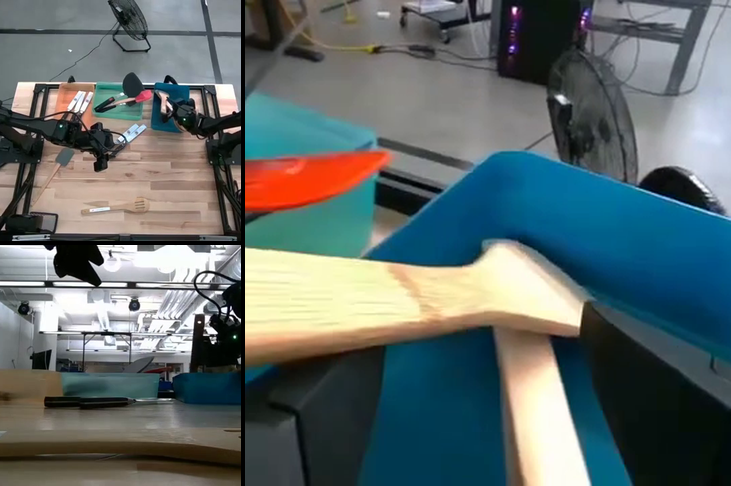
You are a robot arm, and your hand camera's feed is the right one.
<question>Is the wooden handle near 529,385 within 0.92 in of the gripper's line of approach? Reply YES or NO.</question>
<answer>NO</answer>
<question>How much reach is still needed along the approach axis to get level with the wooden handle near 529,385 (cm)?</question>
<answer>2 cm or so.</answer>
